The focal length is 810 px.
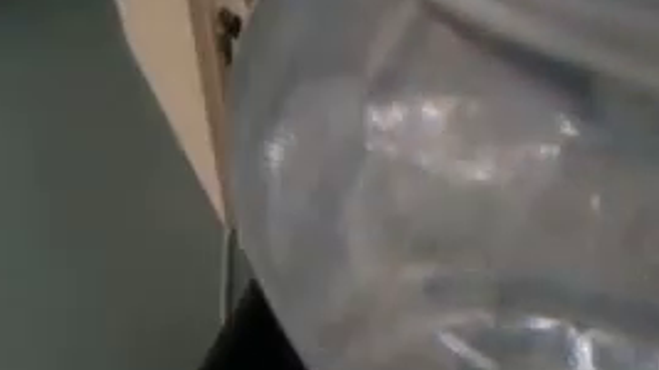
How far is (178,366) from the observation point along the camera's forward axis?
1284 millimetres

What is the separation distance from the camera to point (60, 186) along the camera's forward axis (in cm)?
150.5

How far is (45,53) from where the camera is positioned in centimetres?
170.5

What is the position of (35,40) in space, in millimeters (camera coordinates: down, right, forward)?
(-285, -563, 1724)

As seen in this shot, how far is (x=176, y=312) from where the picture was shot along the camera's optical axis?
1344mm

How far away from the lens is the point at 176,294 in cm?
136.6

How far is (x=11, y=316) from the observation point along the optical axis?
134.4 cm

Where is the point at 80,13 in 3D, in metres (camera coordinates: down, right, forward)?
(-0.352, -0.497, 1.780)

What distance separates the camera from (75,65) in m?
1.684

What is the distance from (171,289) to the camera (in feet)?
4.493

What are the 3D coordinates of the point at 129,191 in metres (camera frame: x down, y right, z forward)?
(0.011, -0.338, 1.496)

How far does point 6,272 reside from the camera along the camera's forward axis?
139.5 cm
